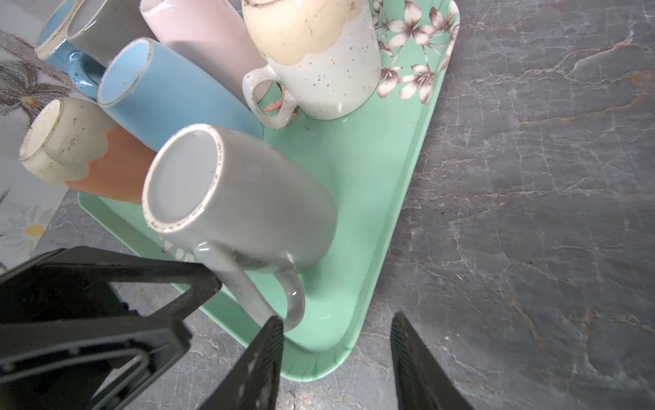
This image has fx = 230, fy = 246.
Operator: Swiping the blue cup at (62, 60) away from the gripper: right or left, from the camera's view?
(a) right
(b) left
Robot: b
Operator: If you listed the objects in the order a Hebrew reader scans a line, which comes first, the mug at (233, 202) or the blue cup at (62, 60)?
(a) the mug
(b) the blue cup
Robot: a
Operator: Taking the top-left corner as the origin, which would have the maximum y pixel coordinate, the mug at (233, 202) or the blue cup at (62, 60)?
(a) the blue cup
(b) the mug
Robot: b
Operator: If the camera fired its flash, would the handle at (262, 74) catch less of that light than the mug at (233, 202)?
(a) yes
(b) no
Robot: a
